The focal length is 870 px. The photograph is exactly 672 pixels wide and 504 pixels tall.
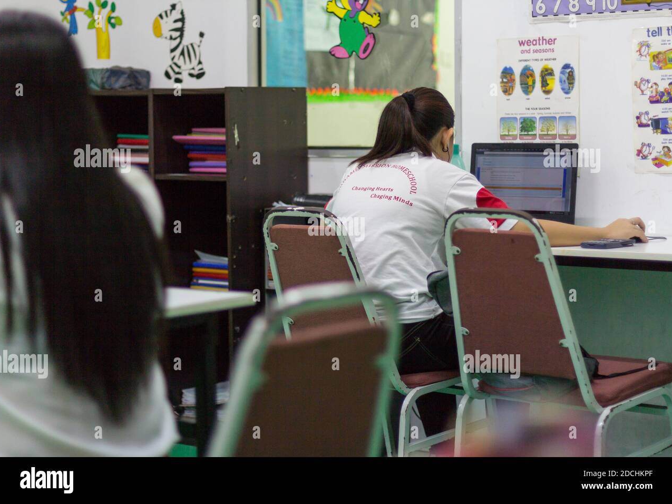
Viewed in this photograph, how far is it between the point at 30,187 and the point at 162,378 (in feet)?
1.06

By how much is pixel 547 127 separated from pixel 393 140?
3.09ft

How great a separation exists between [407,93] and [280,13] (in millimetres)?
1403

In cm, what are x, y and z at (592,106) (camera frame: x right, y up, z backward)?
(91, 52, -307)

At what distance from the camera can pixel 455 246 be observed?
2.01 m

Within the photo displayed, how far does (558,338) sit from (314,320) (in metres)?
0.66

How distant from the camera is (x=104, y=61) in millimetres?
4172

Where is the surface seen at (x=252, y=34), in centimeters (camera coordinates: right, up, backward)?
(-37, 96, -383)

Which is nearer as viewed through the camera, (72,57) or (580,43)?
(72,57)

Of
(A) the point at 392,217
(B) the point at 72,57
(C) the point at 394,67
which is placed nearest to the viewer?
(B) the point at 72,57

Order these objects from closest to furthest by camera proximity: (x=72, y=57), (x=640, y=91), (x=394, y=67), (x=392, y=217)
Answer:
(x=72, y=57)
(x=392, y=217)
(x=640, y=91)
(x=394, y=67)

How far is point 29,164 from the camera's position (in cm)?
96

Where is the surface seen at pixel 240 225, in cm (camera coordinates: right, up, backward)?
(-36, 10, -324)

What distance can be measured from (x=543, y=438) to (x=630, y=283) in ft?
2.12

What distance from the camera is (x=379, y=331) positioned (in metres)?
0.96

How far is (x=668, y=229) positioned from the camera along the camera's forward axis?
2945 mm

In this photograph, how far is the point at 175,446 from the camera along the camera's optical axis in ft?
9.41

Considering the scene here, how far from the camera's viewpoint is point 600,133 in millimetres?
3060

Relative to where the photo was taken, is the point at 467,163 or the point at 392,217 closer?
the point at 392,217

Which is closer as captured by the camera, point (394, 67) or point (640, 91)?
point (640, 91)

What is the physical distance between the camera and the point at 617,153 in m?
3.03

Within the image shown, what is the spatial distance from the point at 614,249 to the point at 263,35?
2.00 m

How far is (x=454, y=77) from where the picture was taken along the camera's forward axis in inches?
133
